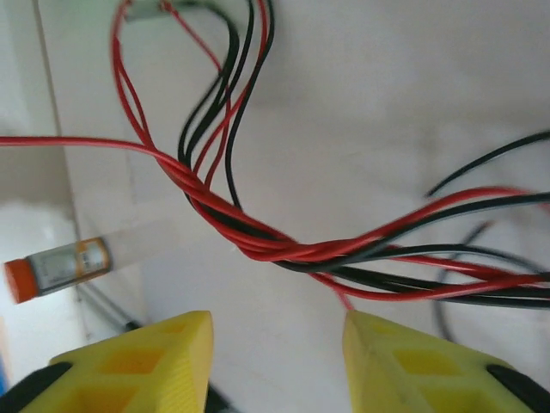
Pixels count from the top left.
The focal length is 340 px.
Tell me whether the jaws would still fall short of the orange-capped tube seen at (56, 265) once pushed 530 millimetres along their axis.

No

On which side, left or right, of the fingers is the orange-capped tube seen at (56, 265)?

left

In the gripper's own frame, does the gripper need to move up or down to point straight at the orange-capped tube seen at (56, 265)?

Down

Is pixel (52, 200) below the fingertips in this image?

No

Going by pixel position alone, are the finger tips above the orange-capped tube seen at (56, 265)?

No

